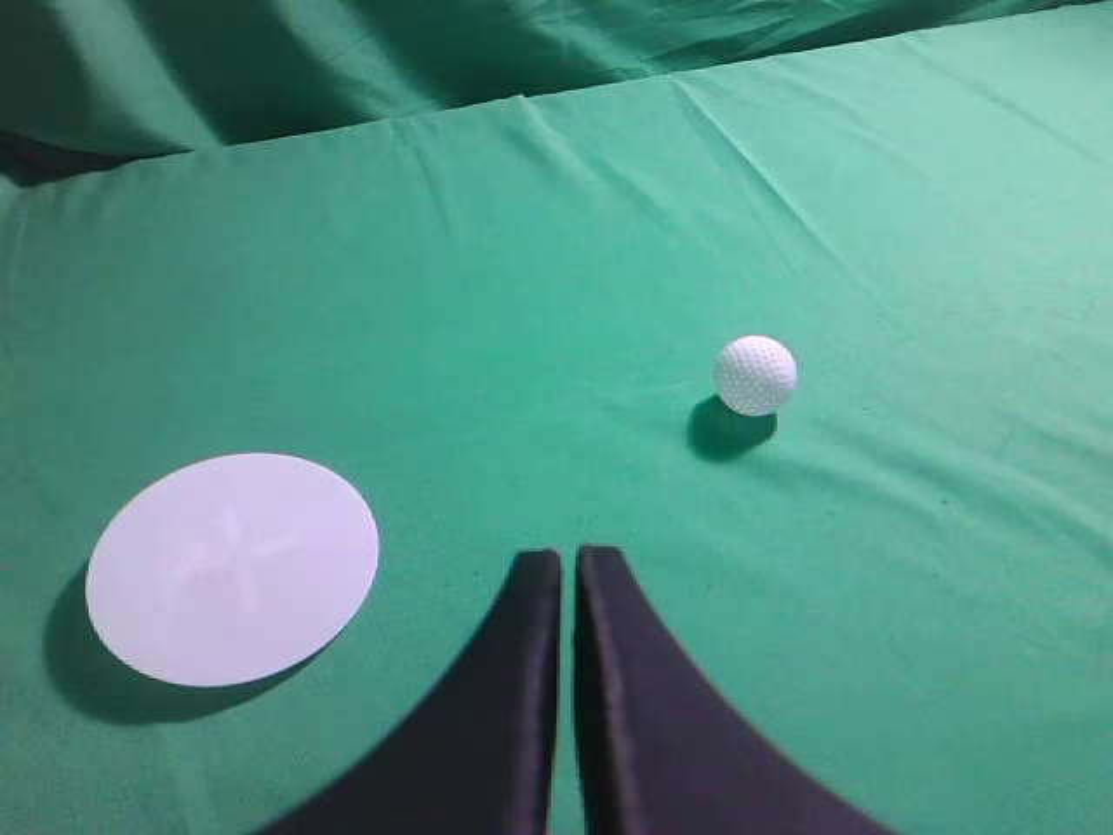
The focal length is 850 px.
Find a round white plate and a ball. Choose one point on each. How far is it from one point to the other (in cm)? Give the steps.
Round white plate: pixel (240, 561), depth ≈ 37.3 cm
Ball: pixel (755, 373), depth ≈ 40.9 cm
Offset in the image plane ≈ 24.6 cm
Depth offset = 40.9 - 37.3 = 3.6 cm
Total distance = sqrt(offset in the image plane^2 + depth offset^2) = sqrt(24.6^2 + 3.6^2) = 24.9 cm
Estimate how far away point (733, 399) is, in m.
0.421
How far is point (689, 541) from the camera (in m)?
0.379
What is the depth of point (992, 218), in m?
0.547
